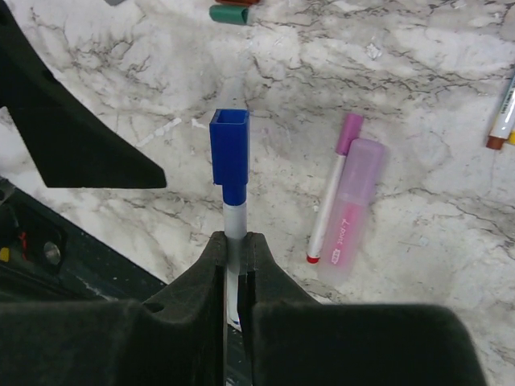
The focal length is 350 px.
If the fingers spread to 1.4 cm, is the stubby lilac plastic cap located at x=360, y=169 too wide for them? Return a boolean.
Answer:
True
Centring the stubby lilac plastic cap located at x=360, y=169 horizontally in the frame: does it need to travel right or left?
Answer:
left
